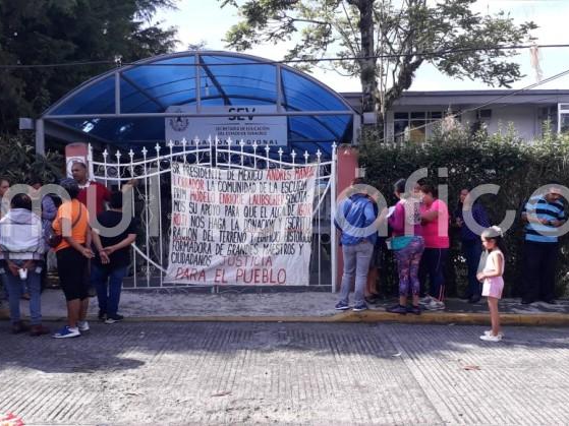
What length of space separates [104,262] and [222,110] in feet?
18.4

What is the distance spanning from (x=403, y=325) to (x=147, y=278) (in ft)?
13.1

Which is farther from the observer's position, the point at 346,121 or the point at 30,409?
the point at 346,121

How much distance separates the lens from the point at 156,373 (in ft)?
20.2

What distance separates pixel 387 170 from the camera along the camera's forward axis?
31.0ft

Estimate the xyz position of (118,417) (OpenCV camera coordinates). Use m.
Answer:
(-1.28, 1.58, 5.06)

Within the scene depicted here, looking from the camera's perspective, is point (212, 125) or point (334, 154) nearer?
point (334, 154)

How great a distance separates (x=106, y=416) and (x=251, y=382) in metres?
1.37

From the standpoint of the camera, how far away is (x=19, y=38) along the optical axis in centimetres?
1350

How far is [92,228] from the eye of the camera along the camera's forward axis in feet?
25.5

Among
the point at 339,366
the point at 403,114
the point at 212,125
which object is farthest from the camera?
the point at 403,114

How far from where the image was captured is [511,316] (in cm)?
851

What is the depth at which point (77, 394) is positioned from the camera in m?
5.55

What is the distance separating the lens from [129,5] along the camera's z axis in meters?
15.4

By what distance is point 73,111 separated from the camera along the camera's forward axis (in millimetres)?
11355

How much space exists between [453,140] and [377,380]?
4657mm

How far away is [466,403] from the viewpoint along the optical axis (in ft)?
17.7

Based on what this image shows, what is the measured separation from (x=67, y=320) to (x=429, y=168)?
5.32 m

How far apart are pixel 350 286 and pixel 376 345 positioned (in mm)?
1554

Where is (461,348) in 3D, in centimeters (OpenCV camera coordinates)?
(196, 150, 722)

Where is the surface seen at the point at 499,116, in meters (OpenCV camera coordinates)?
(9.30, -4.19, 28.19)

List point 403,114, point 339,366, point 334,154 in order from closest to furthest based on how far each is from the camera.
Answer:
1. point 339,366
2. point 334,154
3. point 403,114

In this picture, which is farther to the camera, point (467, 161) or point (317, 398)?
point (467, 161)
